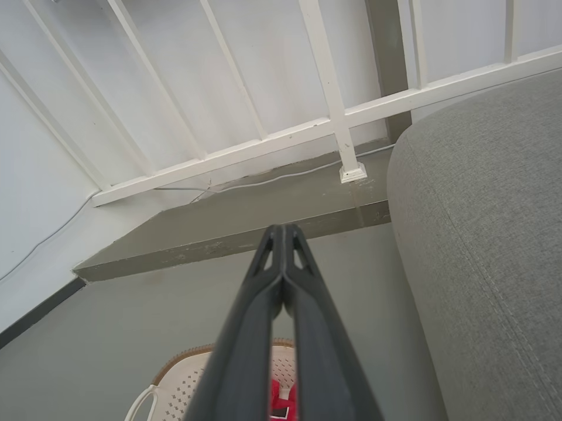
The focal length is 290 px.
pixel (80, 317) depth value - 0.88 m
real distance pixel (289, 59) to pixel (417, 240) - 0.75 m
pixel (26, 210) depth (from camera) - 0.85 m
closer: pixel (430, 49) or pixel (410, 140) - Pixel (410, 140)
